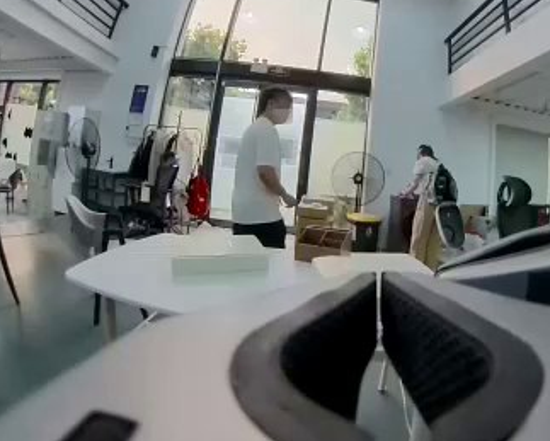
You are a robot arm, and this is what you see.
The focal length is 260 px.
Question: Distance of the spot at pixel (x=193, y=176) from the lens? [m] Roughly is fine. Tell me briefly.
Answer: The camera is 4.0 m from the spot at pixel (x=193, y=176).

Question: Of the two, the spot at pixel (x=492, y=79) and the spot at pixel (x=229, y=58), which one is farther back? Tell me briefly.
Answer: The spot at pixel (x=229, y=58) is further away.

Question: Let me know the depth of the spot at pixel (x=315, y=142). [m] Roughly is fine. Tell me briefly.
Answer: It's about 3.9 m away.

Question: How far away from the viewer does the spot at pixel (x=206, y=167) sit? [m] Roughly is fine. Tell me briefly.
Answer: It's roughly 4.2 m from the lens.

